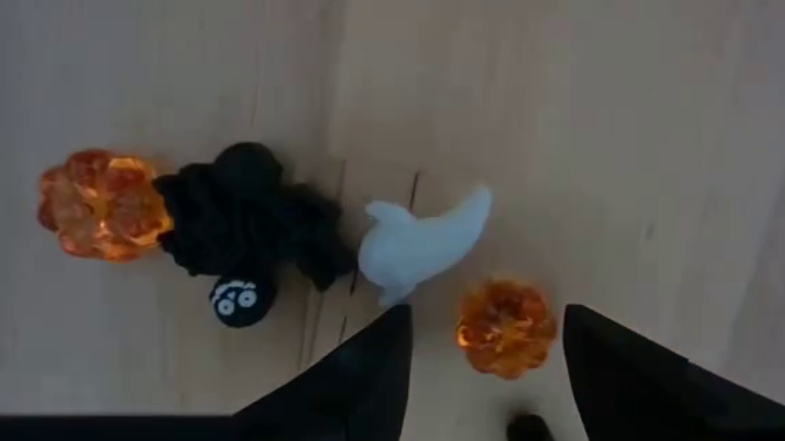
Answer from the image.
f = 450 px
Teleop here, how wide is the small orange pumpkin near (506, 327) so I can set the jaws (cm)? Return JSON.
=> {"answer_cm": 2.3}
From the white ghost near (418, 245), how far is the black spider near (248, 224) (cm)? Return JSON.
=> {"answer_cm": 3.6}
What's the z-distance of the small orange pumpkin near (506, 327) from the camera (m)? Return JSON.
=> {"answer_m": 0.102}
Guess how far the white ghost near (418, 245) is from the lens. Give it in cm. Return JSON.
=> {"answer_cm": 10.1}
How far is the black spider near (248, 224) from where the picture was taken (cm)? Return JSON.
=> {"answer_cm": 9.0}
